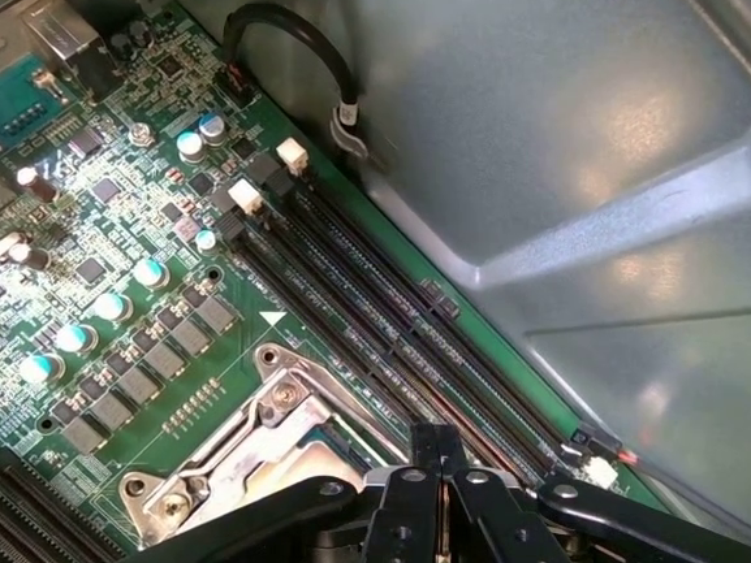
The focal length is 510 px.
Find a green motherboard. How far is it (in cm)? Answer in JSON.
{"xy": [302, 282], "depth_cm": 17.2}
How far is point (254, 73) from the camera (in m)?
0.174
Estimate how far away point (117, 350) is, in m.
0.159
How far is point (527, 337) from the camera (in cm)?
17.5
